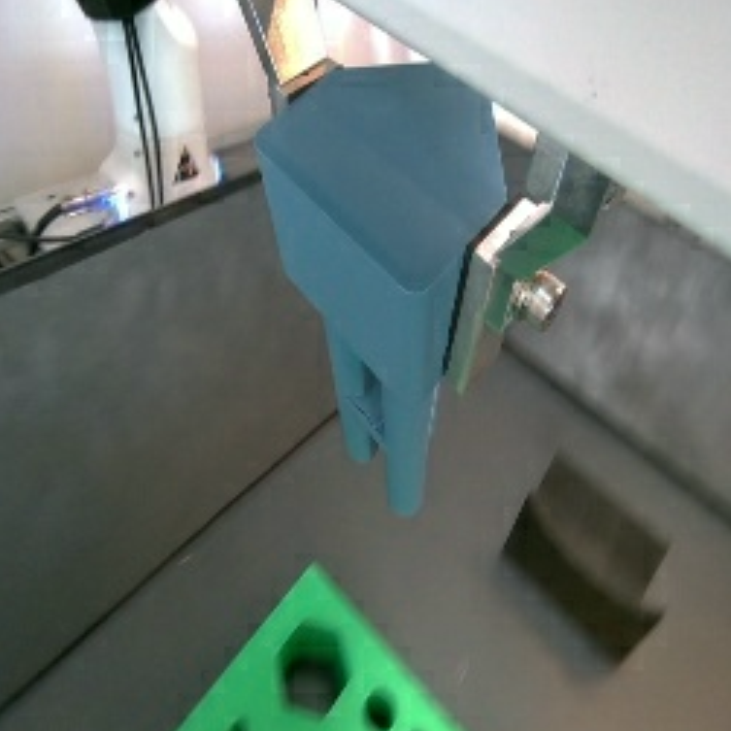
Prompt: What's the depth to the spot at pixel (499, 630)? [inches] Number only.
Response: 16.2

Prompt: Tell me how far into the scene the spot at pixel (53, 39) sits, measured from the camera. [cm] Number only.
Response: 68.1

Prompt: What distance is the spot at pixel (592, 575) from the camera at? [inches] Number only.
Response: 15.4

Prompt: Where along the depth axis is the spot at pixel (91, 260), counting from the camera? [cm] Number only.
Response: 37.8

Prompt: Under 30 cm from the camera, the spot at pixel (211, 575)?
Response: Nope

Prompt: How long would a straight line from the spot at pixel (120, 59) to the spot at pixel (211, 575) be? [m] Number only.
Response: 0.424

